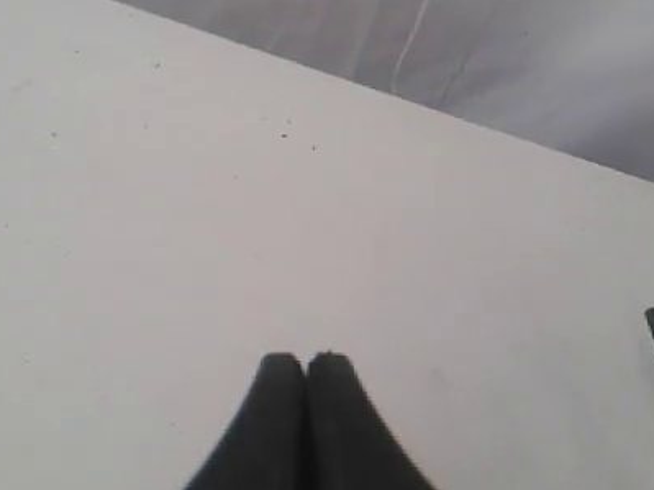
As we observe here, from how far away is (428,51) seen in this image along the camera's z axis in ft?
1.94

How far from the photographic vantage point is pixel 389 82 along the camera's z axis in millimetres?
616

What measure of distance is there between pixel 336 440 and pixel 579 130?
592mm

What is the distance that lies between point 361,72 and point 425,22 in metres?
0.07

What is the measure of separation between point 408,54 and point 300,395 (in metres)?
0.52

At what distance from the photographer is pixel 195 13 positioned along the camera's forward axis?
1.916ft

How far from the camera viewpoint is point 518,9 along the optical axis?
0.56 metres

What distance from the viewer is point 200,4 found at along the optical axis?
577mm

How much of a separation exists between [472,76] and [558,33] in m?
0.07

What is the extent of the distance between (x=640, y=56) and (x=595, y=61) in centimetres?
3.0

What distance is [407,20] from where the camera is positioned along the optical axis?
0.57 metres

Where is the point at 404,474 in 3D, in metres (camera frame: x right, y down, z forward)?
(0.008, 0.024, 0.087)

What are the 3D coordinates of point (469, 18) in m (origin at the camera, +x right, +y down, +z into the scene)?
(0.102, -0.163, 0.567)

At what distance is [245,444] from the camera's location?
8.9cm

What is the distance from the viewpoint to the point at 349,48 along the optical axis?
1.954 feet

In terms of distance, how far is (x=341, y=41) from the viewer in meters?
0.59

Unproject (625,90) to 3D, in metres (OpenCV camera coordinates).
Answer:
(0.224, -0.116, 0.605)
